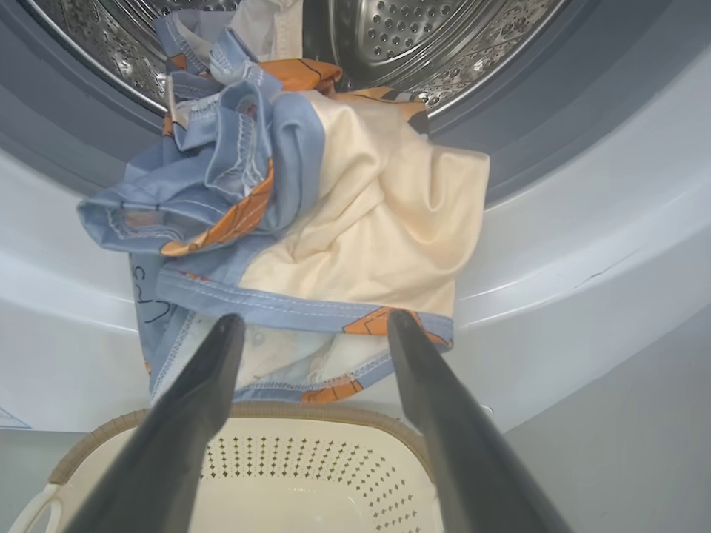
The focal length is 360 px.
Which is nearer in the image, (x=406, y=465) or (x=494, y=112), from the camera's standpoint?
(x=494, y=112)

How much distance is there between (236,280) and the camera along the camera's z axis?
0.14m

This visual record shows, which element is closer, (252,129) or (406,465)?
(252,129)

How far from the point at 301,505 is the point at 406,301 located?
31.7 centimetres

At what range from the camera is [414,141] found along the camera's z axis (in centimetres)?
15.3

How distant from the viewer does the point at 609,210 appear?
0.19 m

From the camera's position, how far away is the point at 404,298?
150 mm

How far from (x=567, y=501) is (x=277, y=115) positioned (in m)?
0.53

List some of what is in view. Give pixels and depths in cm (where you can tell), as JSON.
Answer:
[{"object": "clothes", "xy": [363, 222], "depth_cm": 14.0}, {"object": "basket", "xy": [311, 411]}, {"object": "steel drum", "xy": [415, 37]}, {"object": "gasket", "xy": [74, 141], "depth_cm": 13.7}]

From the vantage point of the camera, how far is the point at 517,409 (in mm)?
371

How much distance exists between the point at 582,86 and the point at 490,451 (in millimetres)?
160

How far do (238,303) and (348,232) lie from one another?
50 millimetres

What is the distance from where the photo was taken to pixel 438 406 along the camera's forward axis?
0.07m

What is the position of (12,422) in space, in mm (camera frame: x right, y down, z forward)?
(-321, 148, 303)

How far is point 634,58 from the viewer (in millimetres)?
141

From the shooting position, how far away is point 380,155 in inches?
5.08

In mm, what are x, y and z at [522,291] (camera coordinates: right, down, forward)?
(98, 15, 224)

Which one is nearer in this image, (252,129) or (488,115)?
(252,129)
